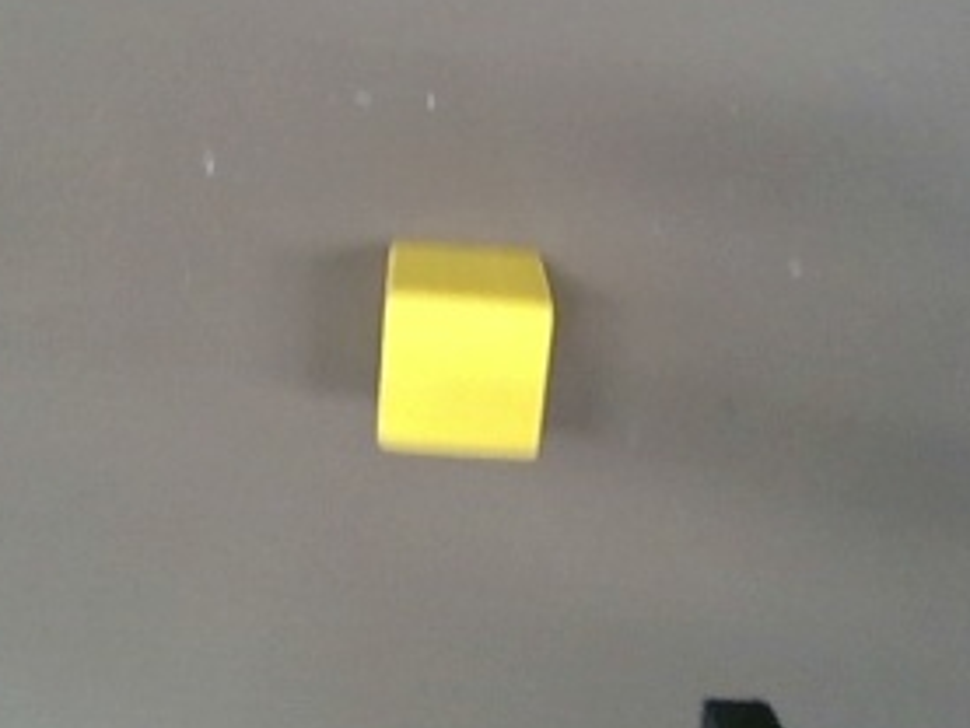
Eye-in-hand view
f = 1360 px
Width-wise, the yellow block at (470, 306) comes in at 1.9 inches.
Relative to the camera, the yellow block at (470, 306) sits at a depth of 15.7 inches.
